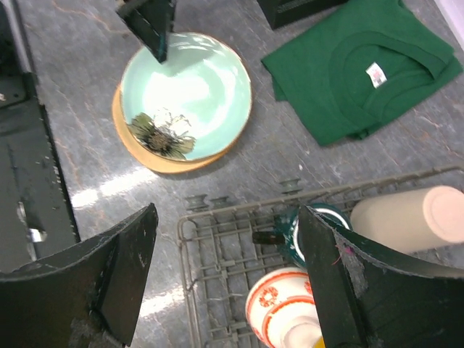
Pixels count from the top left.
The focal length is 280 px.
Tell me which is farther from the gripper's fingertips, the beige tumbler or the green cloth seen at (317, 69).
green cloth
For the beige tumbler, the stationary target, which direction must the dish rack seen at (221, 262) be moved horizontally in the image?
right
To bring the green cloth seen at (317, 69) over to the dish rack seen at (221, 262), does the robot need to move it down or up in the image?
down
